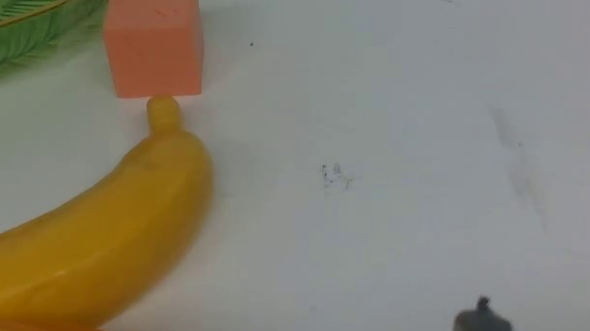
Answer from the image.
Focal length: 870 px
### what is distance of the spot at column 8, row 86 to the camera
Report lengths in centimetres.
37.0 cm

### When you look at this picture and think about how far things are from the camera, which would you say is nearer, the spot at column 175, row 202 or the spot at column 580, row 99?
the spot at column 175, row 202

### how far away is the spot at column 292, row 17 from the camera in this shot
Report lengths in centimetres.
40.1 cm

### In three-dimensional space, how far apart are the spot at column 110, row 53 and the spot at column 8, row 86, in centimetres?
5.7 cm

### Let me know the depth of the spot at column 475, row 79. Report lengths in centimetres.
36.5 cm

